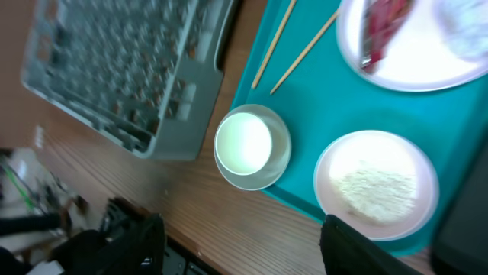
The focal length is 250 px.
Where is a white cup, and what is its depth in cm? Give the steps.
Position in the image: (242, 136)
Endpoints: (243, 112), (243, 175)
Span in pixels = 175 - 112 = 63 px
Real span ≈ 7.8 cm
Distance from the camera = focal length × real span / span in pixels = 250 × 7.8 / 63 = 31.0 cm
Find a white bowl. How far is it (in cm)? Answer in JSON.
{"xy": [385, 232], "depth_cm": 27.1}
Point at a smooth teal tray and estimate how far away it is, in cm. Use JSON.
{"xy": [329, 104], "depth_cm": 34.3}
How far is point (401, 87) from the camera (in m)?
0.293
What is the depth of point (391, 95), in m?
0.307
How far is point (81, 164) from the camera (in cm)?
64.1
